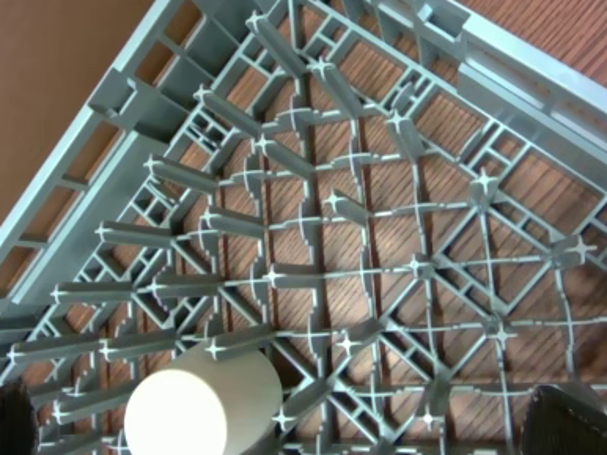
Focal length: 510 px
**If this photo were rotated 90 degrees counterclockwise, would the rack at (408, 260) end up nearer the top or bottom?**
Top.

**If the robot's rightward approach in the camera view was meant to end in line with the cup at (195, 416), which error did it make, stopped short or overshot?**
Overshot.

